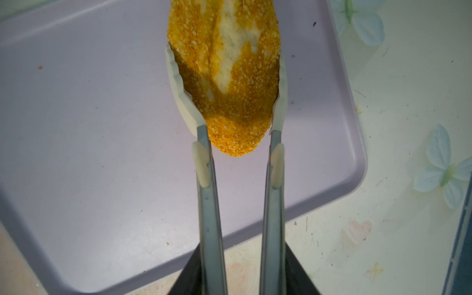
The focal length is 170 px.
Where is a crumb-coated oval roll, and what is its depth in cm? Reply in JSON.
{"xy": [223, 35], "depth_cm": 10.3}
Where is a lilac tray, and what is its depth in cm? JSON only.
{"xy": [99, 189], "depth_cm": 17.7}
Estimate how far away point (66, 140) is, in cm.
16.7
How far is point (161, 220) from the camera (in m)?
0.188
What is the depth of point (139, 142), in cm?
17.4
